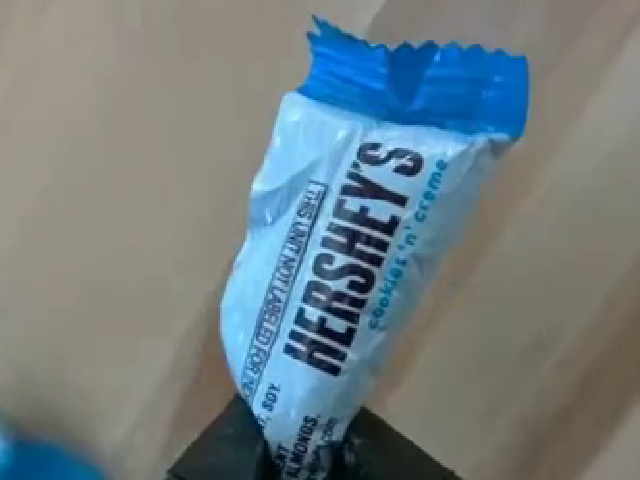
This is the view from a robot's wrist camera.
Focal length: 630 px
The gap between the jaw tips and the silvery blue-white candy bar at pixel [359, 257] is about 4 centimetres.
